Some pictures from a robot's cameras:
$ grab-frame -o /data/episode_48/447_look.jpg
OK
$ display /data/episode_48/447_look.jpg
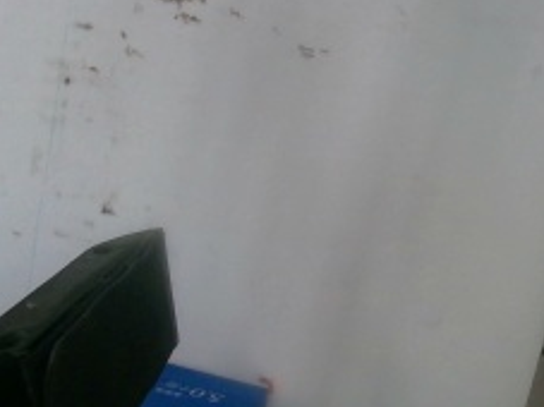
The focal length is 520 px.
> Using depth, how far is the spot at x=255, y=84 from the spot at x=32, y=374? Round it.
0.24 m.
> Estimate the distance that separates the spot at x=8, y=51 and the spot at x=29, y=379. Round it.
0.31 m.
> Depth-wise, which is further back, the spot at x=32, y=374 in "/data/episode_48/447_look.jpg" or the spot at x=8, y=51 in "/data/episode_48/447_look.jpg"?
The spot at x=8, y=51 in "/data/episode_48/447_look.jpg".
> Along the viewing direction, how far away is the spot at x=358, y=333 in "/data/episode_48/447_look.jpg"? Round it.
0.28 m.
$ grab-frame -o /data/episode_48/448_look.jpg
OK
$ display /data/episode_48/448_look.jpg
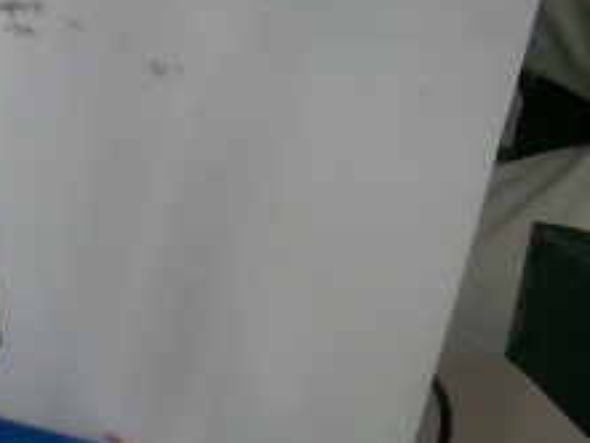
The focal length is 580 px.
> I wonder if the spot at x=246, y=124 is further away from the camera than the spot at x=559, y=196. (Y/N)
N.
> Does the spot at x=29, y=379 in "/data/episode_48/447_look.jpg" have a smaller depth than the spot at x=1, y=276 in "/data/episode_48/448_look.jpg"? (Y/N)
Y.
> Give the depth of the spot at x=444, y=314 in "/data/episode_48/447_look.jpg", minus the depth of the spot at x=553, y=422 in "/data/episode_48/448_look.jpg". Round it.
-0.73 m.
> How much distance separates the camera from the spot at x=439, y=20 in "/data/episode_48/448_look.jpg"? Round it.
0.28 m.
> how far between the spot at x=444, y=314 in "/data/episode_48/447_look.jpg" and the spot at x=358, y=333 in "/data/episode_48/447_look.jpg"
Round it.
0.05 m.
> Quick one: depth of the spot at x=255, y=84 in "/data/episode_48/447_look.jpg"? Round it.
0.29 m.
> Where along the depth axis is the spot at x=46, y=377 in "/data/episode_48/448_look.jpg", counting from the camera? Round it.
0.28 m.
